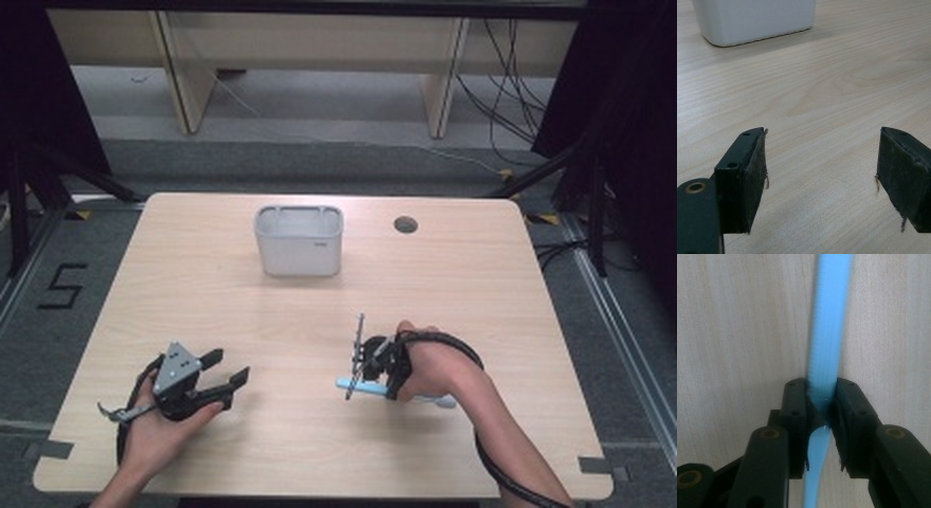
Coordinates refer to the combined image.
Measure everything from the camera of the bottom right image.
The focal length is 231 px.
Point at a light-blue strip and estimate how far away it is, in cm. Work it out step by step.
Location: (828, 323)
Edge pixels: (808, 378), (836, 381)
Size in pixels = sqrt((836 - 808)^2 + (381 - 378)^2) = 28 px
Physical size: about 1.1 cm
Depth = focal length * physical size / size in pixels = 231 * 1.1 / 28 = 9.1 cm
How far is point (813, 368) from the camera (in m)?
0.089
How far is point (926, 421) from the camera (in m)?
0.119
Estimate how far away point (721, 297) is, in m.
0.098
